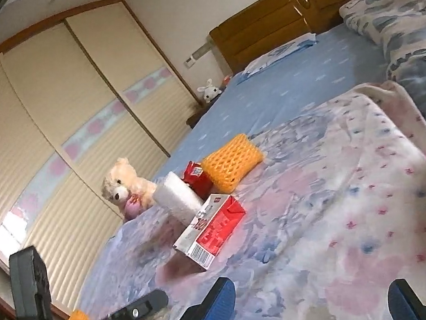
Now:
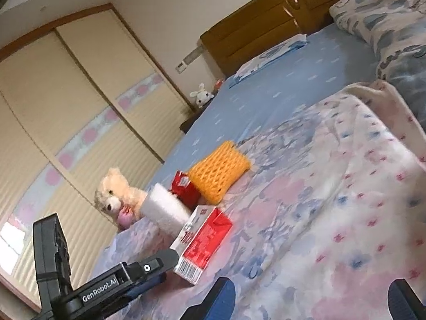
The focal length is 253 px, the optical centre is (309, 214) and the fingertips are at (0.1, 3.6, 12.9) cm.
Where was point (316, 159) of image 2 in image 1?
[328, 153]
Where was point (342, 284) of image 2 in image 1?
[354, 267]
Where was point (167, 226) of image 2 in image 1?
[179, 214]
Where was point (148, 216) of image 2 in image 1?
[159, 204]
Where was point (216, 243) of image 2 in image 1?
[229, 230]
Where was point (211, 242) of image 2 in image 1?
[224, 229]
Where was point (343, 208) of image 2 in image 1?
[355, 198]
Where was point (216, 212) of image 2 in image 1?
[230, 200]
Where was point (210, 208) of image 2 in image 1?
[224, 196]
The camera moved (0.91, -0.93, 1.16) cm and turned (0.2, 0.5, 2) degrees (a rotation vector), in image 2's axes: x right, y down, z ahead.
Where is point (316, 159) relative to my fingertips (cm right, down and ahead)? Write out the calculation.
Match in image 1: (328, 153)
Lens distortion: small
Without the rotation = (328, 153) rotated by (-0.2, -0.5, -2) degrees = (324, 153)
Parallax in x = 324 - 316 = 8 px, too small to triangulate
Estimated depth: about 26.7 cm
Right of the camera = (x - centre x) * depth / focal length = (316 - 309) * 26.7 / 253 = 0.7 cm
Down from the camera = (y - centre y) * depth / focal length = (159 - 214) * 26.7 / 253 = -5.8 cm
Offset = (right, down, depth) - fingertips = (0.7, -5.8, 26.7) - (0.1, 3.6, 12.9) = (0.6, -9.4, 13.8) cm
If I closed now, would that point be between the fingertips? no
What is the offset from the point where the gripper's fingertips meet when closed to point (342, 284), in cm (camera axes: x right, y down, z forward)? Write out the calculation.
Match in image 1: (354, 267)
Lens distortion: small
Without the rotation = (354, 267) rotated by (-0.2, -0.5, -2) degrees = (354, 266)
Parallax in y = 266 - 284 = -18 px
Pixels from centre = 266 - 214 = 52 px
Depth = (focal length * move down - pixels from centre * move ahead) / parallax = (253 * (-0.93) - 52 * 1.16) / (-18) = (-235.29 - 60.32) / (-18) = -295.61 / (-18) = 16.4 cm
Right of the camera: about 2.2 cm
Down from the camera: about 4.7 cm
Offset = (right, down, depth) - fingertips = (2.2, 4.7, 16.4) - (0.1, 3.6, 12.9) = (2.1, 1.1, 3.5) cm
If I closed now, would that point be between the fingertips? no
